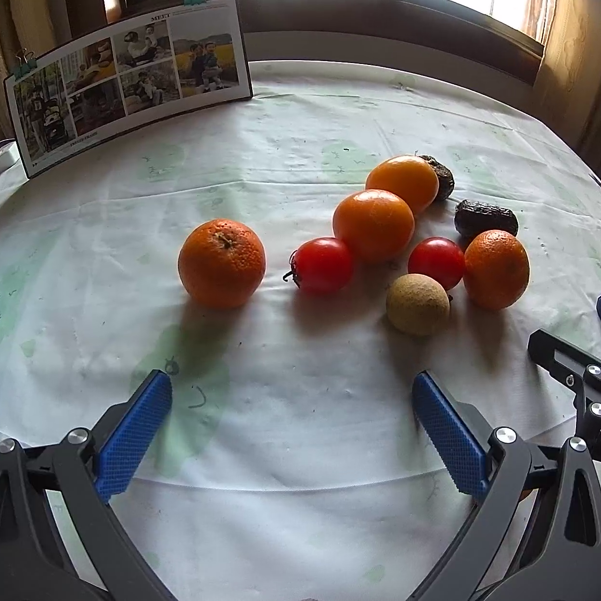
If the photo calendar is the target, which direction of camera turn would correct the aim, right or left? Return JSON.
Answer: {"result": "left"}
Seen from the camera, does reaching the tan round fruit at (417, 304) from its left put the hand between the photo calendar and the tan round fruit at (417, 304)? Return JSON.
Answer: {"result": "yes"}
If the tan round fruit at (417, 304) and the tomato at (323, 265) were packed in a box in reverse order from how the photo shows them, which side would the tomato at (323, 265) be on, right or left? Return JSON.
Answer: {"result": "right"}
